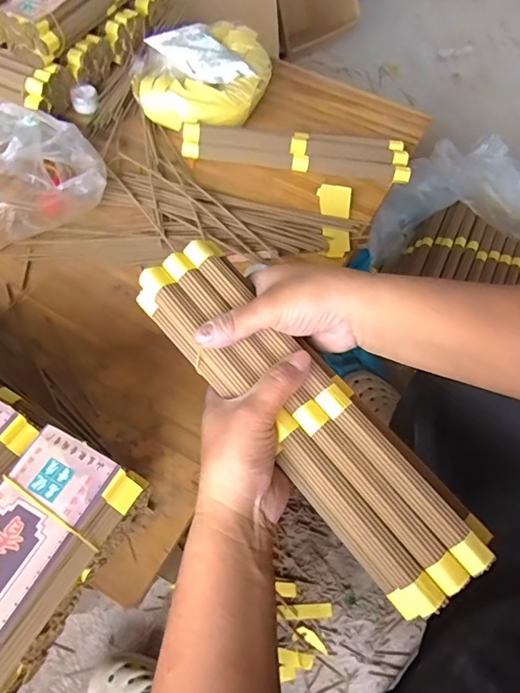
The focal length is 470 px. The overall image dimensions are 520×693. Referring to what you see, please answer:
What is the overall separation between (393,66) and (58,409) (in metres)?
1.603

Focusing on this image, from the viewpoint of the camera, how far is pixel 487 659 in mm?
305

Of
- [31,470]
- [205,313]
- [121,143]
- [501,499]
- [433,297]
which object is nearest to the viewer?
[31,470]

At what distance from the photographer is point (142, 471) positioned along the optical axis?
43.5 centimetres

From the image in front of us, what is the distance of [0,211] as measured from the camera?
50.8 centimetres

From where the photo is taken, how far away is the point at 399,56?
5.138ft

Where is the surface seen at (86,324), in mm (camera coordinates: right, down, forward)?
(-189, -24, 512)

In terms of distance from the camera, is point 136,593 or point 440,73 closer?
point 136,593

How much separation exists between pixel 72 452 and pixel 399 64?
170.5 centimetres

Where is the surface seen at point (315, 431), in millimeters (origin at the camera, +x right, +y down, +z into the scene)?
(40, 62, 342)

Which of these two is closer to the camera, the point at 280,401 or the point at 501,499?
the point at 280,401

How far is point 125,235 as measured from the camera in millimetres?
565

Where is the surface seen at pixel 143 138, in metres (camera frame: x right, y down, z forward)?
(-0.163, -0.291, 0.659)

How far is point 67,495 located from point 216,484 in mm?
94

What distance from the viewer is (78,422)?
456mm

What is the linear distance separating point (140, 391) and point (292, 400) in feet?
0.624

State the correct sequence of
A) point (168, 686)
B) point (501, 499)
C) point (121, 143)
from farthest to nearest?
point (121, 143), point (501, 499), point (168, 686)

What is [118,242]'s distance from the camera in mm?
561

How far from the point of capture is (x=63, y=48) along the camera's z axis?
0.644m

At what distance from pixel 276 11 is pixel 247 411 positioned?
104.6 cm

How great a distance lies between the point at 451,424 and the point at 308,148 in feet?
1.339

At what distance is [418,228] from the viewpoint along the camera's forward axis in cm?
102.5

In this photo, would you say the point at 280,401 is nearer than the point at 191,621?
No
